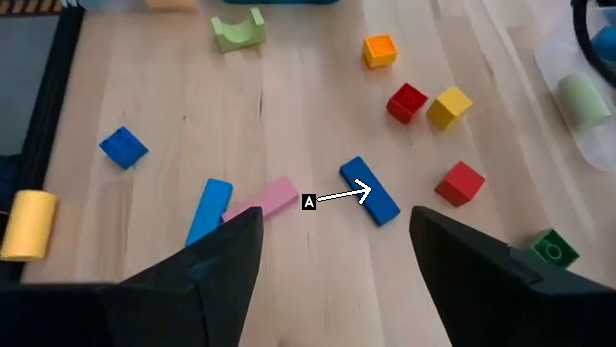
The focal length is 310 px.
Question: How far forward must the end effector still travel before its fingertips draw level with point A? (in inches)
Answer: 7.6

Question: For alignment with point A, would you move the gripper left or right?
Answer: right

